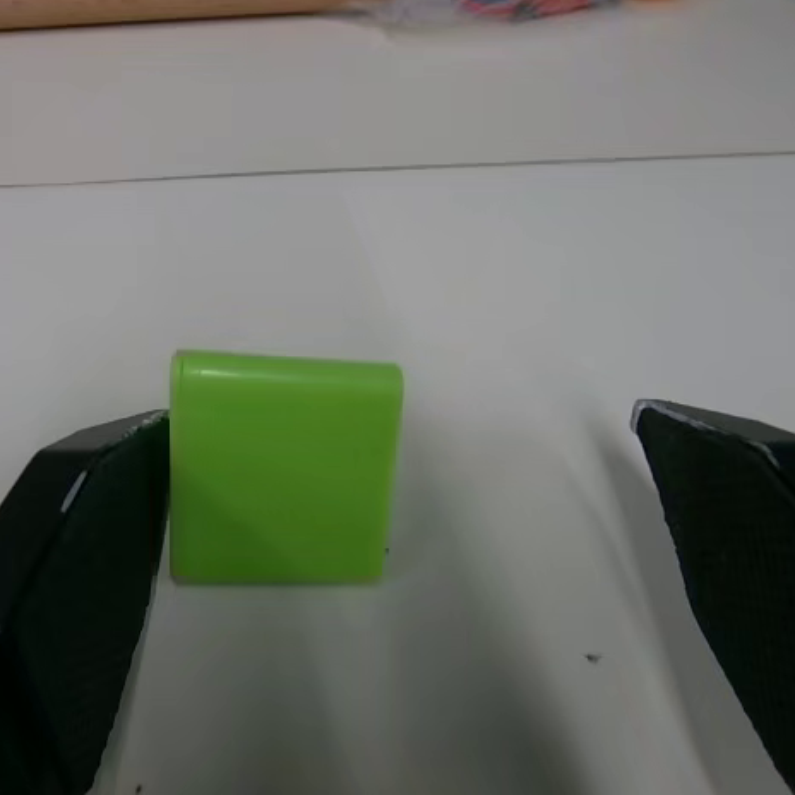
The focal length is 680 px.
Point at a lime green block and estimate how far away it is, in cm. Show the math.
Location: (285, 466)
Edge pixels: (170, 466), (393, 479)
Apparent size = sqrt((393 - 170)**2 + (479 - 466)**2) = 223 px
True size ~ 3.0 cm
Depth = focal length * true size / apparent size = 680 * 3.0 / 223 = 9.1 cm
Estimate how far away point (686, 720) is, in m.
0.09
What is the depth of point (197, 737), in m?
0.08
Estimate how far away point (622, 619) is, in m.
0.10
